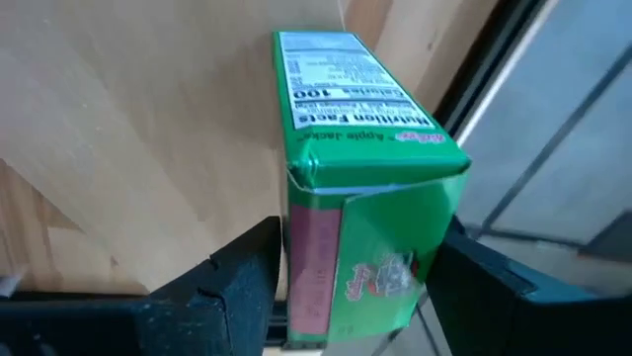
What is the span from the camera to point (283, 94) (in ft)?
0.300

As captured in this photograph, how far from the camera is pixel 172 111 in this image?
0.566ft

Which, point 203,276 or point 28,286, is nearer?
point 203,276

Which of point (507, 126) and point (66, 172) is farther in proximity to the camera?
point (507, 126)

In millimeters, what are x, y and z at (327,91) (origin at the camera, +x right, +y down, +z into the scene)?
(1, -25, 92)

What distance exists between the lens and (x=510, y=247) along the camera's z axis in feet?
6.739

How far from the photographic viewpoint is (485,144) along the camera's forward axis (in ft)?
4.767

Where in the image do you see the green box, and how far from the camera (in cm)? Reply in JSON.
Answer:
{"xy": [360, 188], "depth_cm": 6.9}

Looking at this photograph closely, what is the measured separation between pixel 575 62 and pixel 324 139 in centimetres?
163.3

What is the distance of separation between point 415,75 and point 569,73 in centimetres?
146.4

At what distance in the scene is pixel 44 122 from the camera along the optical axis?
163mm

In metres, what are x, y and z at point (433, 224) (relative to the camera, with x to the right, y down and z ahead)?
(0.027, 0.011, 0.078)

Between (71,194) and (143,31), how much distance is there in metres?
0.111

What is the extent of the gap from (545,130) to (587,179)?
22.91 inches

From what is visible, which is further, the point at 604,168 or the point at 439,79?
the point at 604,168

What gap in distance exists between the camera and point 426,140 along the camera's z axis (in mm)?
73

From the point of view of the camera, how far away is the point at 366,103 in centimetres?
8.6

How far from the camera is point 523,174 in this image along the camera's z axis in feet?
5.364
